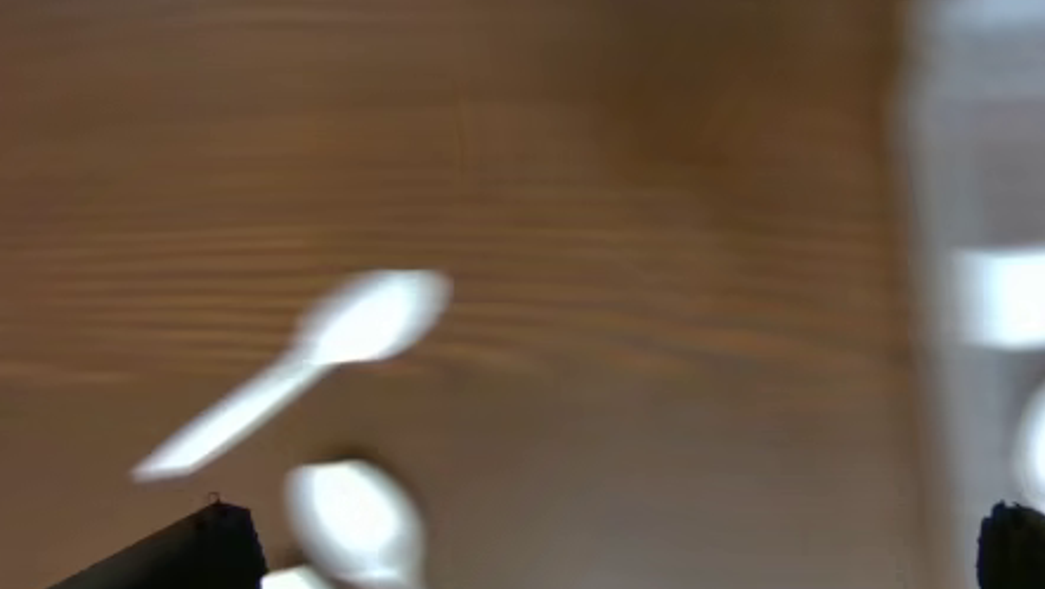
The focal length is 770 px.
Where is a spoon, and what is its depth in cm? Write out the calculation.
Pixel: (377, 313)
Edge pixels: (187, 423), (444, 276)
Span in the image = √((444 - 187)² + (423 - 276)²) = 296 px
Actual span ≈ 15.6 cm
Distance = focal length · actual span / span in the image = 770 · 15.6 / 296 = 40.6 cm
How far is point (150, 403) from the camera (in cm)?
40.3
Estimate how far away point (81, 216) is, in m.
0.424
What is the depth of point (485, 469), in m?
0.380
